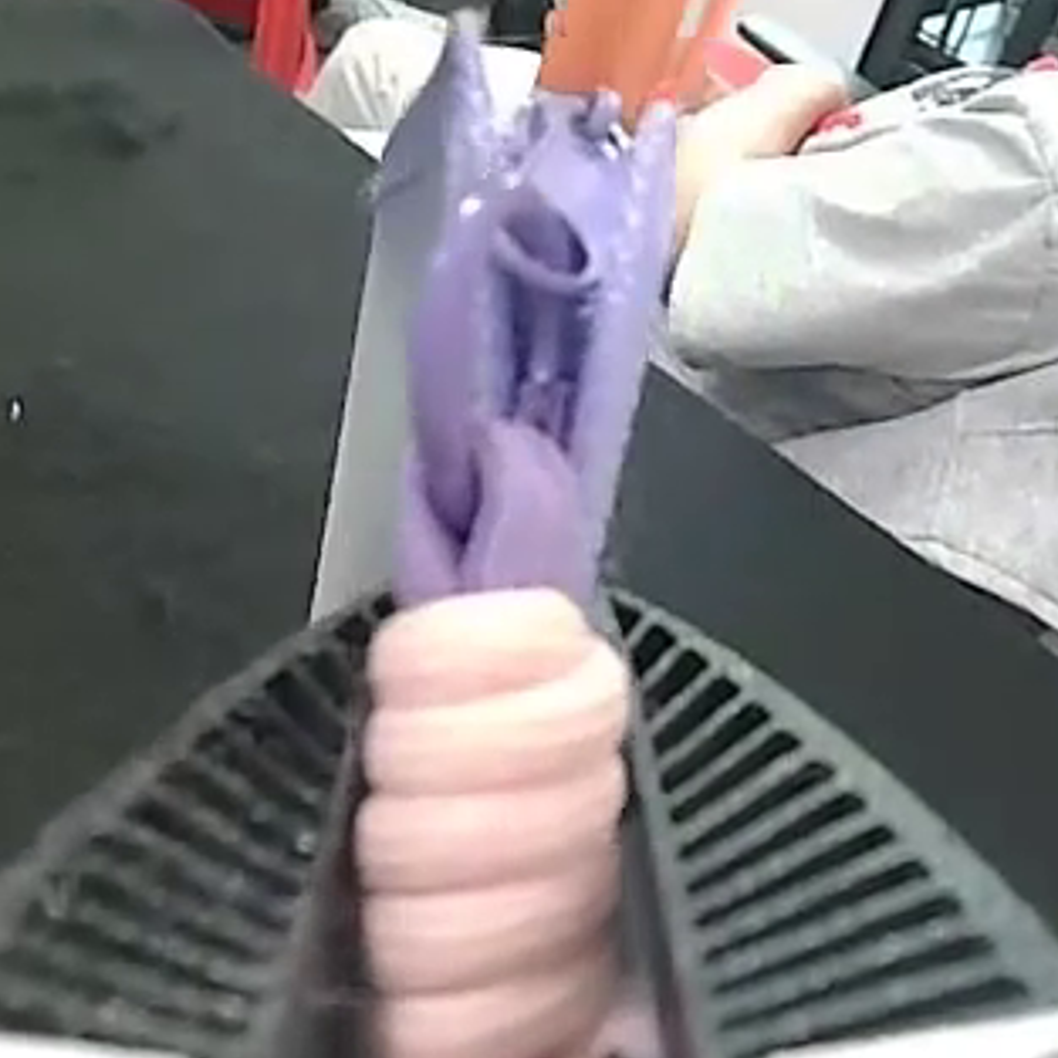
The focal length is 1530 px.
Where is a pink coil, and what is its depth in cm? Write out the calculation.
Position in the image: (498, 725)
Endpoints: (364, 877), (617, 888)
Span in the image = sqrt((617 - 364)**2 + (888 - 877)**2) = 253 px
True span ~ 1.7 cm
Depth = focal length * true span / span in the image = 1530 * 1.7 / 253 = 10.3 cm
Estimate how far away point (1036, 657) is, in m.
0.59
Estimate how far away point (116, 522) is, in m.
0.52
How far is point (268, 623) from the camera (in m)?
0.50
